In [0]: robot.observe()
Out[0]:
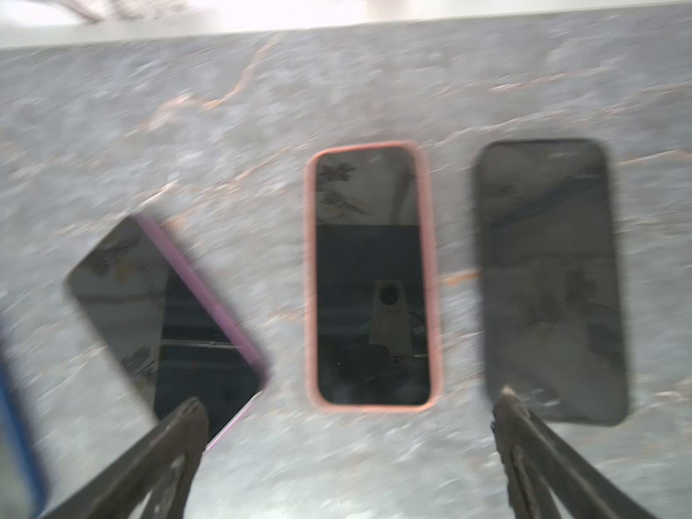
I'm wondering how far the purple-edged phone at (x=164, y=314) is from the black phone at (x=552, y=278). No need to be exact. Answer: That's roughly 23 cm.
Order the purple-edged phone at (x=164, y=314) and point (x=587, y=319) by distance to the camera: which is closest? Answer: Point (x=587, y=319), I think.
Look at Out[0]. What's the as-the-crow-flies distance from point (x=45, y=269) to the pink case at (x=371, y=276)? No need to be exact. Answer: approx 24 cm
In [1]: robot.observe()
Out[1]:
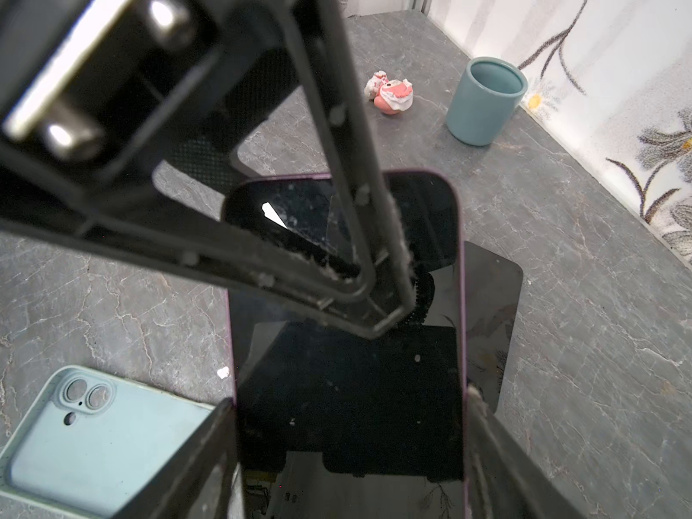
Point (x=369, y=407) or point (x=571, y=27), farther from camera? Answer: It would be point (x=571, y=27).
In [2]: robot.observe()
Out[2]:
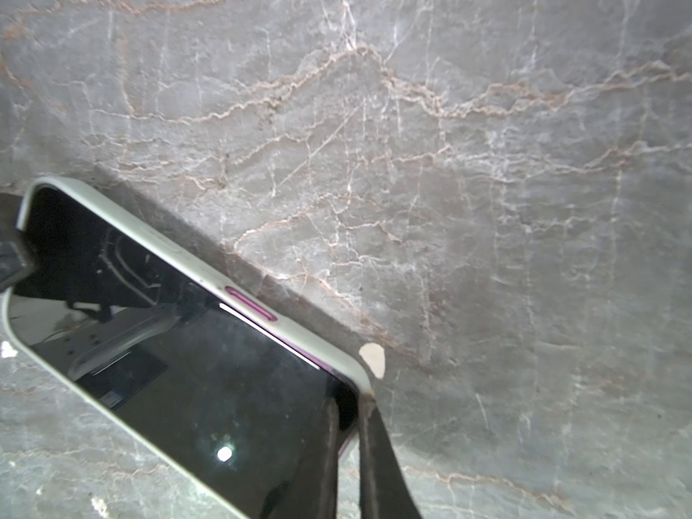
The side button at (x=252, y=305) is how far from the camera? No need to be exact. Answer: About 10 cm.
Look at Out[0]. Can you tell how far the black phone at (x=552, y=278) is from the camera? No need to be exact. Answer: Somewhere near 16 cm.
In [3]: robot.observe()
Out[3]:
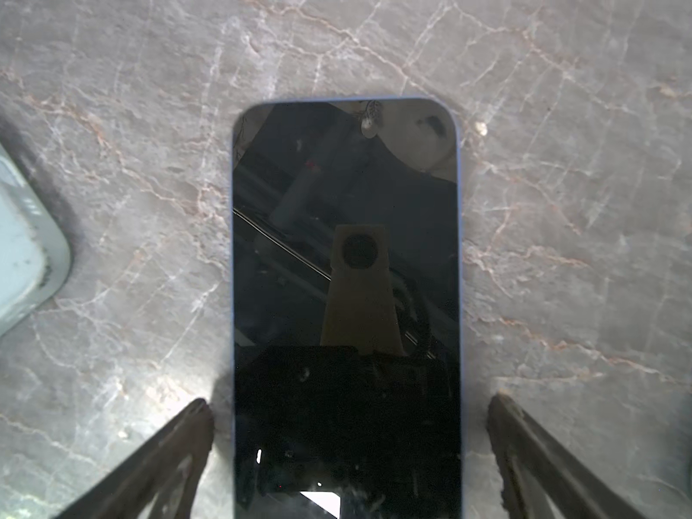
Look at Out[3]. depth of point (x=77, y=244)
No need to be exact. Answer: 10 cm, roughly.
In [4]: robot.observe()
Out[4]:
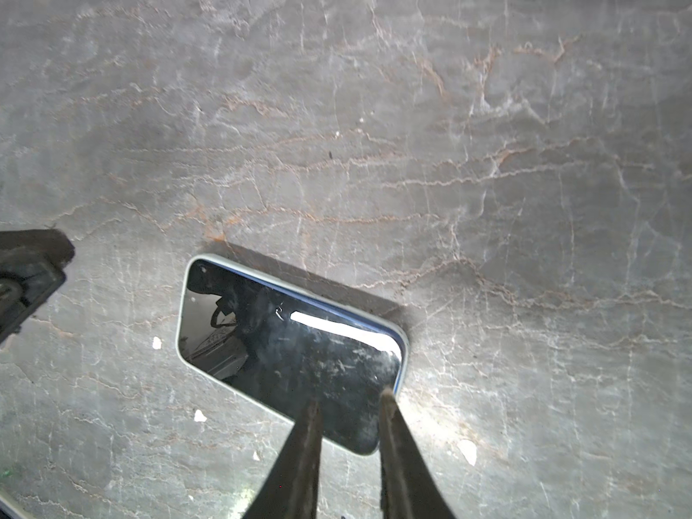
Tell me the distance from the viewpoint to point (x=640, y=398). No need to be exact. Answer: Looks like 14 cm.
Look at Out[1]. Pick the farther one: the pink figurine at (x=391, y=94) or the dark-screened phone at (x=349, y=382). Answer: Probably the pink figurine.
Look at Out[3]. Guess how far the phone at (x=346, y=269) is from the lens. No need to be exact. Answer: It's roughly 10 cm from the lens.
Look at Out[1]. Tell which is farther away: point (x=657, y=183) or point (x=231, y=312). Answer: That's point (x=657, y=183).
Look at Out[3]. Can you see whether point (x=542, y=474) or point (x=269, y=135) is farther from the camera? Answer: point (x=269, y=135)
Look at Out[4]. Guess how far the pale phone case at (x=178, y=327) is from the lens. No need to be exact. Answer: Roughly 20 cm from the viewpoint.
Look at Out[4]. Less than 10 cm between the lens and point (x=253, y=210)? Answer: nope
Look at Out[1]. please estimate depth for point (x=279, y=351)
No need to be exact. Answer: It's about 9 cm away.
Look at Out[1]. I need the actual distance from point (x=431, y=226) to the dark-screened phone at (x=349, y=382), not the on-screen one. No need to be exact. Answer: It's about 5 cm.
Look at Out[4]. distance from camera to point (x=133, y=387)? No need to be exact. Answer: It's 23 cm away.
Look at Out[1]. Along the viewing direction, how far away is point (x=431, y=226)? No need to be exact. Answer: About 9 cm.
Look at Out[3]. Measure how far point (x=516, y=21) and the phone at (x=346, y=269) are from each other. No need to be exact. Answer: The distance is about 10 cm.
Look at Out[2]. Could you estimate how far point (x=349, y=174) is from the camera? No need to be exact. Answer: Estimated at 10 cm.
